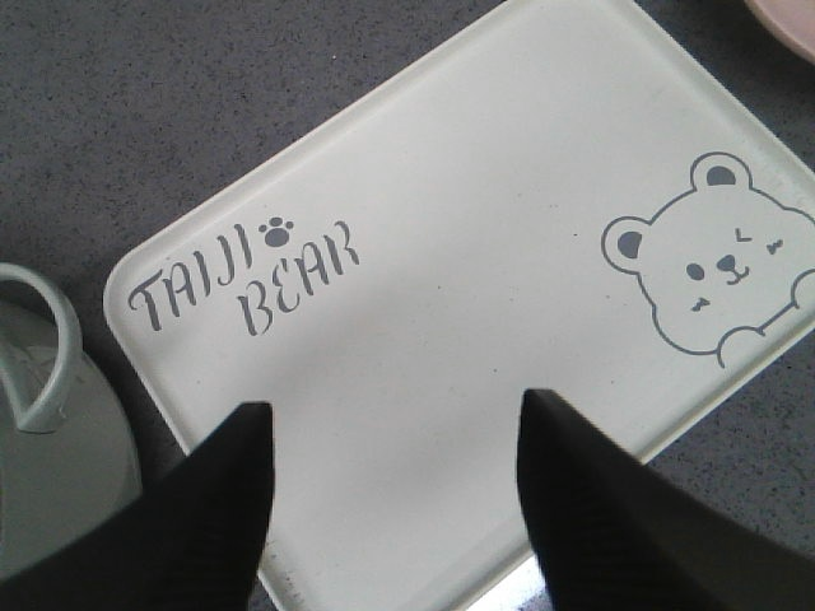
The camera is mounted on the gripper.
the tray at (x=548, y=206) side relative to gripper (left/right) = right
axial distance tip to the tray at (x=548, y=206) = 27 cm
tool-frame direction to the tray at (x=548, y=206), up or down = down
